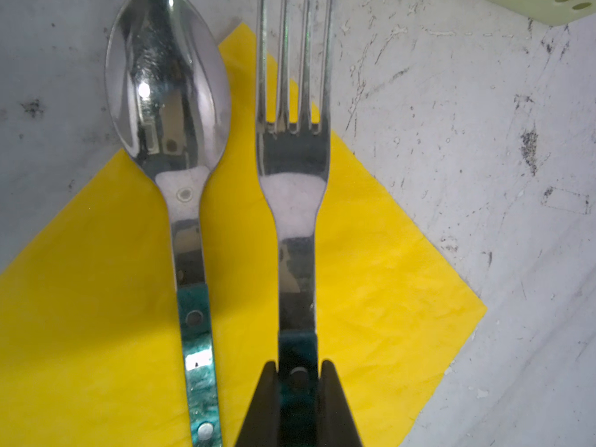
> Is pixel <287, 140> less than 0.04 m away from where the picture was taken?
No.
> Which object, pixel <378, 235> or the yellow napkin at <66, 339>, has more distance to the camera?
Pixel <378, 235>.
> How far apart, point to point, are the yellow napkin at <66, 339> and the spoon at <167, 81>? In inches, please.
3.9 in.
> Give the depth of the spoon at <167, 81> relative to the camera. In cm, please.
9.8 cm.
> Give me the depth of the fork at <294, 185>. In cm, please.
9.2 cm.
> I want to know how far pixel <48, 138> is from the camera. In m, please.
0.110 m.
